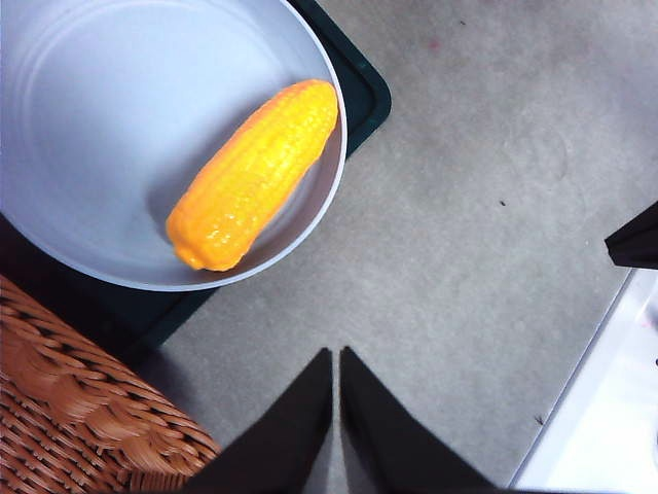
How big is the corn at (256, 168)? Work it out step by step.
Real span: about 13.8 cm
Edges: (184, 263), (323, 81)
Span in pixels = sqrt((323 - 184)^2 + (263 - 81)^2) = 229 px
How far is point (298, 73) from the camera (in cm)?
31.1
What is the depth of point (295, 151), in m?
0.264
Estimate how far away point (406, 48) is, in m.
0.360
